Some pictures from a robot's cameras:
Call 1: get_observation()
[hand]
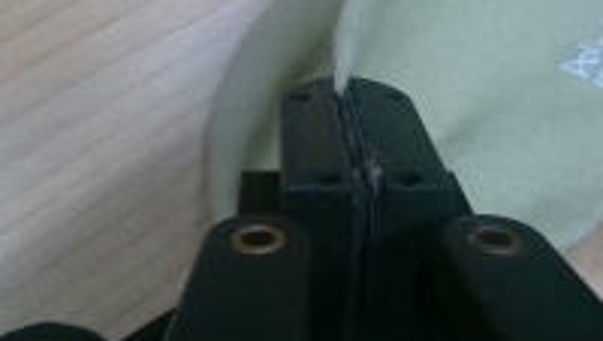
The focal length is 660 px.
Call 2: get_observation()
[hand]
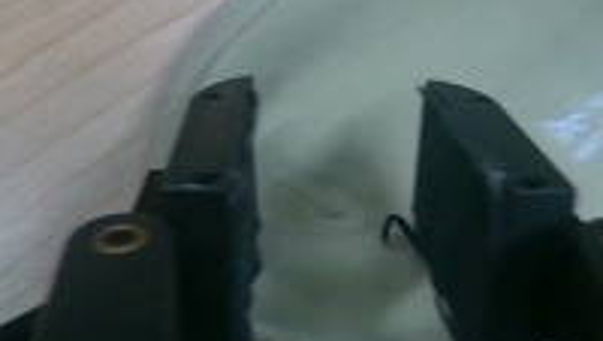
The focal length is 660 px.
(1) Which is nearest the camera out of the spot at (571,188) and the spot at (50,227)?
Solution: the spot at (571,188)
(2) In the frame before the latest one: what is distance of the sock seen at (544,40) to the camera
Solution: 17.6cm
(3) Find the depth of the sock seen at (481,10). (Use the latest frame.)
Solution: 12.8cm
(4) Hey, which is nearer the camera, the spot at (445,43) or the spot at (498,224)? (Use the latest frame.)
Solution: the spot at (498,224)
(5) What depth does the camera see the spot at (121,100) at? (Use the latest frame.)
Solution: 12.0cm
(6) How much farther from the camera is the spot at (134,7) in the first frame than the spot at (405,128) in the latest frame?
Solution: 4.5cm
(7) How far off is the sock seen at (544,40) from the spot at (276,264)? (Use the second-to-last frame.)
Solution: 13.3cm
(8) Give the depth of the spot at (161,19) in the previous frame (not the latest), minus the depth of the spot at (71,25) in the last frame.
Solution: 3.1cm
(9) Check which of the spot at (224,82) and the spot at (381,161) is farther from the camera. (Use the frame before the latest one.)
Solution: the spot at (224,82)
